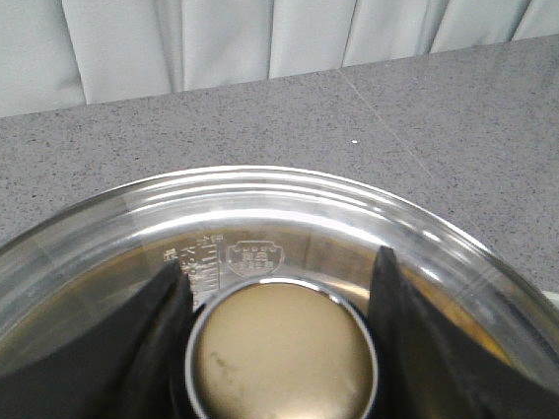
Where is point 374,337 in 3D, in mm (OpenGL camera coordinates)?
(20, -27, -103)

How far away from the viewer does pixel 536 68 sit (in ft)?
1.96

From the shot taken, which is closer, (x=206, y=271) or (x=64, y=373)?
(x=64, y=373)

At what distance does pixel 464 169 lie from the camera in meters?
0.45

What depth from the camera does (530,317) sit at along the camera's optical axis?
0.603 feet

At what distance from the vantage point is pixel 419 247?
0.669 feet

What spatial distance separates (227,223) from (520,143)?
388 millimetres

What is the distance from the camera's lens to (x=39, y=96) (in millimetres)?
445

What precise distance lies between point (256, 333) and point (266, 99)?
0.43m

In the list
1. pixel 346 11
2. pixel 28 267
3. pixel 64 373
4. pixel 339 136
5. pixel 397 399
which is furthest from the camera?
pixel 346 11

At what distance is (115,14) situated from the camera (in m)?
0.41

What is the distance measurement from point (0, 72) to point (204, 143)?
0.18 metres

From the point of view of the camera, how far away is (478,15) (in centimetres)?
58.8

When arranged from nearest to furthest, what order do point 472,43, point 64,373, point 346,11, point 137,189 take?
1. point 64,373
2. point 137,189
3. point 346,11
4. point 472,43

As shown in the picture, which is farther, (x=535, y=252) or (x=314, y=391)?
(x=535, y=252)

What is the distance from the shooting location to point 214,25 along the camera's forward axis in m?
0.46

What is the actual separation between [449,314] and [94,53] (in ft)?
1.23

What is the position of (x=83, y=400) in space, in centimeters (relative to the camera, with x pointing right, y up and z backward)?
(-2.6, -2.6, -6.7)

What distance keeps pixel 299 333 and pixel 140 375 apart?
0.104 ft

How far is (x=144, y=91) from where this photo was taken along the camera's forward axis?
0.48 metres

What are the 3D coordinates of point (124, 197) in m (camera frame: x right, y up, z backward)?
(-0.064, 0.005, -0.203)

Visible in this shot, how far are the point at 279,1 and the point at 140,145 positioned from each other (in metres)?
0.20

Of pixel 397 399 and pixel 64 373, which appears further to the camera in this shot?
pixel 397 399
